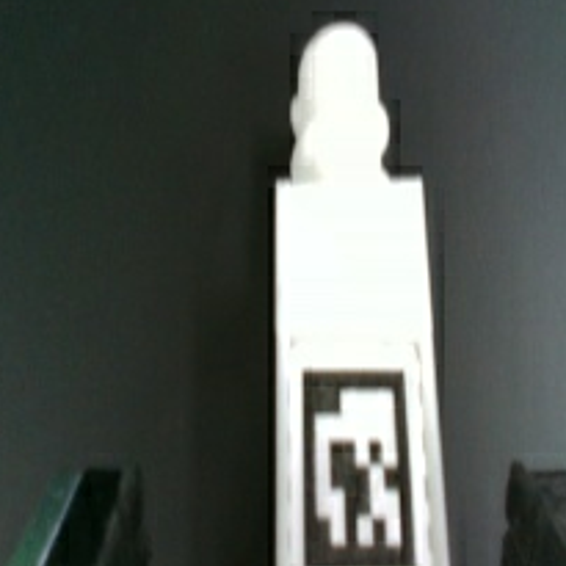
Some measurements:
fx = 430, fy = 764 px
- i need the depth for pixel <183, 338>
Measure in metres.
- 0.119 m
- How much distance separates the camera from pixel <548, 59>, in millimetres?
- 132 mm
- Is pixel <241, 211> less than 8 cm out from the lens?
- no
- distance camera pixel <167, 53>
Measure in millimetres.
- 136 mm
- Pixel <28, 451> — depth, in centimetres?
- 11.4 cm
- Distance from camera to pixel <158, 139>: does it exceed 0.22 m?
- no
